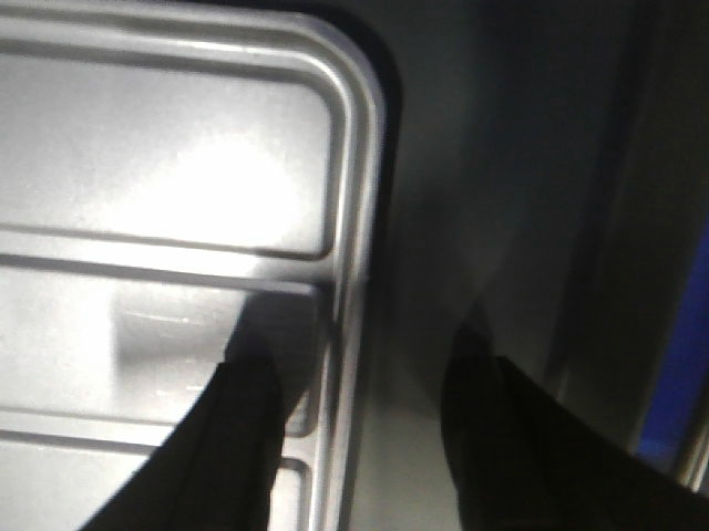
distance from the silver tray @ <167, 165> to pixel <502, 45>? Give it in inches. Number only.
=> 2.6
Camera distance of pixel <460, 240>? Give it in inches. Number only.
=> 4.4
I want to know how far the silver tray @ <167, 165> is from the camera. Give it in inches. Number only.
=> 4.1
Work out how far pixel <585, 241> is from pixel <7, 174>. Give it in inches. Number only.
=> 4.5
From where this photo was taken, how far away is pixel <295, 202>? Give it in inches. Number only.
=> 4.2
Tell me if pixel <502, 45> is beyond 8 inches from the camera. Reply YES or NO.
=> NO
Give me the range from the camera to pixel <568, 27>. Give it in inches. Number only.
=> 3.9
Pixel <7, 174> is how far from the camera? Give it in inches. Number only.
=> 4.1
